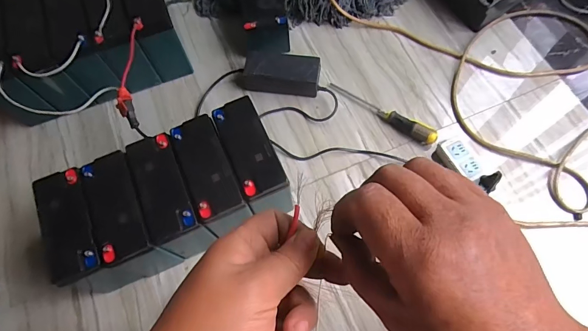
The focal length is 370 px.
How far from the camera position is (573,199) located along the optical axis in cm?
71.9

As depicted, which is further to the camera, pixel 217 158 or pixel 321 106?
pixel 321 106

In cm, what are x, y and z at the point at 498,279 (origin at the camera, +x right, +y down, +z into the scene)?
(9.0, 5.0, 16.3)

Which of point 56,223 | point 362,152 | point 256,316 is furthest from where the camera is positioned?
point 362,152

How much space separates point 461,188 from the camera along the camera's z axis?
0.19 metres

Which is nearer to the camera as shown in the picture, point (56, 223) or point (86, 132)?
point (56, 223)

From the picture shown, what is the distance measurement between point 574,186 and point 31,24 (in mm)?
1134

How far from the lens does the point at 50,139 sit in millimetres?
831

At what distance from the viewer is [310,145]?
79.2 centimetres

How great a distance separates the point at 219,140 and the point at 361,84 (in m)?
0.40

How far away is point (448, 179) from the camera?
0.635 ft

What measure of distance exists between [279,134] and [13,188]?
57.6 cm

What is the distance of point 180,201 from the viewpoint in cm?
57.5

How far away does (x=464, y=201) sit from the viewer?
184 mm

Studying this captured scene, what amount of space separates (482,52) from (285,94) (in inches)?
18.88

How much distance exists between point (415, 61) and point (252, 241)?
775 mm

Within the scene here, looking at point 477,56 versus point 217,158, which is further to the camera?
point 477,56

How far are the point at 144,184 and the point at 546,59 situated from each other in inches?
36.29

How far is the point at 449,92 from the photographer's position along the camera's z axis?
82.7 cm

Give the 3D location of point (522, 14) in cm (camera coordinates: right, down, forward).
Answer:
(55.8, -36.7, 89.8)

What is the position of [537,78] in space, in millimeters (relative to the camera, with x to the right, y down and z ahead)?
(544, -194, 822)

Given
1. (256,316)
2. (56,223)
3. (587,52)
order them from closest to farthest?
(256,316)
(56,223)
(587,52)

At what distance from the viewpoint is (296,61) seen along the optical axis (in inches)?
31.91
